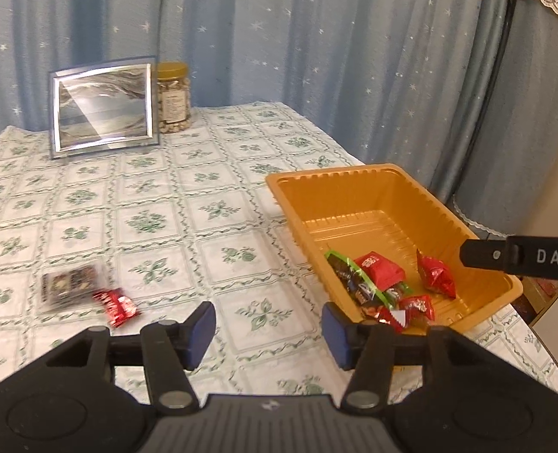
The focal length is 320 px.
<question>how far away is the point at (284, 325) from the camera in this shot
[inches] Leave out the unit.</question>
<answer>11.7</answer>
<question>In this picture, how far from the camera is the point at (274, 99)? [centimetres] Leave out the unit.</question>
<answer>84.0</answer>
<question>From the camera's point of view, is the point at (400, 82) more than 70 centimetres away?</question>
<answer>Yes.</answer>
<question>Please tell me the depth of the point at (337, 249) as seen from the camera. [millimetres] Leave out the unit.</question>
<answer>393</answer>
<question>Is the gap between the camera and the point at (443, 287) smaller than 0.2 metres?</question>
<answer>No.</answer>
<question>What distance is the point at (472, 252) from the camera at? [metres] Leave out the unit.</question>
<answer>0.181</answer>
